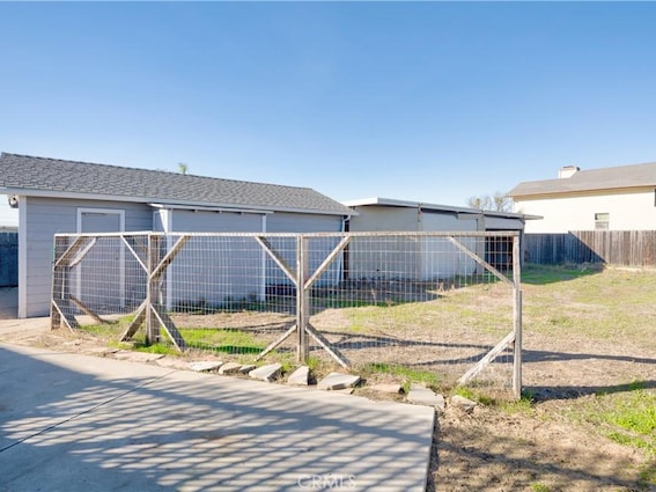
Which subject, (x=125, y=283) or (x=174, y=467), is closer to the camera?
(x=174, y=467)

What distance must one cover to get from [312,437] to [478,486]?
48.1 inches

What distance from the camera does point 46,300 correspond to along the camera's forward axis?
8.21 meters

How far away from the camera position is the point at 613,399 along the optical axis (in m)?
3.45

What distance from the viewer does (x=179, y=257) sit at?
911cm

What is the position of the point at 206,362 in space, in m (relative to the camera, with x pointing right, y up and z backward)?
(-1.57, -1.52, -4.61)

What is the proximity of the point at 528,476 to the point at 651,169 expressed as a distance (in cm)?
2715

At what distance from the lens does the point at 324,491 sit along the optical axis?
2128mm

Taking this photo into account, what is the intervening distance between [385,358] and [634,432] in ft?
8.75

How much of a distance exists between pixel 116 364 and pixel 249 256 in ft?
17.7

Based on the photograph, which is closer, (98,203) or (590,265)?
(98,203)

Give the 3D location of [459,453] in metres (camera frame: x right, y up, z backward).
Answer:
(0.98, -1.54, -2.58)

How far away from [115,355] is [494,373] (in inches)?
199

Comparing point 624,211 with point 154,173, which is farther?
point 624,211

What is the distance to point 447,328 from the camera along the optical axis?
6.70 meters

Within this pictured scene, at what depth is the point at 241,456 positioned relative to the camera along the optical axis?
8.32 feet

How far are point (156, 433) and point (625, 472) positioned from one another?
11.3 feet

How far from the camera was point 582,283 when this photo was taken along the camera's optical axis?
1300 centimetres

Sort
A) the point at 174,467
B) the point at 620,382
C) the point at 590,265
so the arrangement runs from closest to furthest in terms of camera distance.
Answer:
the point at 174,467 → the point at 620,382 → the point at 590,265

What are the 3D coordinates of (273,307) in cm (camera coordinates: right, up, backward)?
(-138, -157, -904)

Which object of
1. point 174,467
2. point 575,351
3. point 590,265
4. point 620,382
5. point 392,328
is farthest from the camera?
point 590,265

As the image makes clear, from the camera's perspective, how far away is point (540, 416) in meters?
3.12

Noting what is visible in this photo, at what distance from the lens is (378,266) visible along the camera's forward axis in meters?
14.1
